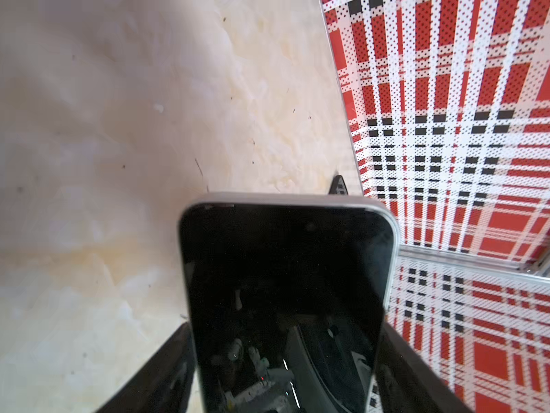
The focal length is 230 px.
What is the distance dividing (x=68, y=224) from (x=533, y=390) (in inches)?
37.34

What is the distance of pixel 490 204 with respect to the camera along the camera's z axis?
553 mm

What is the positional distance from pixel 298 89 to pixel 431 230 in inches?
25.94

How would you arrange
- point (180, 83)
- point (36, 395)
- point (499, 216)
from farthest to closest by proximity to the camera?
point (499, 216)
point (180, 83)
point (36, 395)

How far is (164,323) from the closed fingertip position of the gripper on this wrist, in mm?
126

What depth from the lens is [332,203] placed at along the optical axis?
0.230 ft

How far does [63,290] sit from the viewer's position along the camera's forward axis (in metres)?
0.13

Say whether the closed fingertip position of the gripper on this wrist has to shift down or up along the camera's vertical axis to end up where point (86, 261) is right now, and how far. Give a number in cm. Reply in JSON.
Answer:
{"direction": "up", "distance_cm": 2.1}

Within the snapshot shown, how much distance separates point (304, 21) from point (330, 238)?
33.7cm

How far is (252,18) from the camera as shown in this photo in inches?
8.95

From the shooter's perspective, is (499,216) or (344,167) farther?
(499,216)

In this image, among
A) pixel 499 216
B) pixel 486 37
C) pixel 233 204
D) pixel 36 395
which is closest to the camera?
pixel 233 204

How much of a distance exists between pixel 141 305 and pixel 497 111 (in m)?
0.59

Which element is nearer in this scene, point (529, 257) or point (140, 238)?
point (140, 238)

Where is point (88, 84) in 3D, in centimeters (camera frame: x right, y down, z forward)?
(-10.1, -6.2, 13.0)

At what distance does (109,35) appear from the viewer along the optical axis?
0.444 feet

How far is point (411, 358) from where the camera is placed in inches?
2.62

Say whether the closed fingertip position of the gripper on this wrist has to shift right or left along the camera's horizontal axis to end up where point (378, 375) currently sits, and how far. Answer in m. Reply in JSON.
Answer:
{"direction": "right", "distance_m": 0.034}

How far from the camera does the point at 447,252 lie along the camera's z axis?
30.18 inches

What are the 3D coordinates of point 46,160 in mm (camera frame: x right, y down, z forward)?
(-113, -21, 120)

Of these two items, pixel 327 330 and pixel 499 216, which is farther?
pixel 499 216

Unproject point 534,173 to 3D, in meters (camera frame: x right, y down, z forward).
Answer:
(0.532, -0.064, 0.450)

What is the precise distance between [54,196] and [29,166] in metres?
0.02

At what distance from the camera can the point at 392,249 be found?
0.07 metres

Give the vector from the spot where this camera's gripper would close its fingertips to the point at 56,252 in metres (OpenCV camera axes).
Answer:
(-0.117, -0.027, 0.032)

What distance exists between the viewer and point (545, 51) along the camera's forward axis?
31.6 cm

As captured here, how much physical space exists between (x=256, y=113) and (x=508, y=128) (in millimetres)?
488
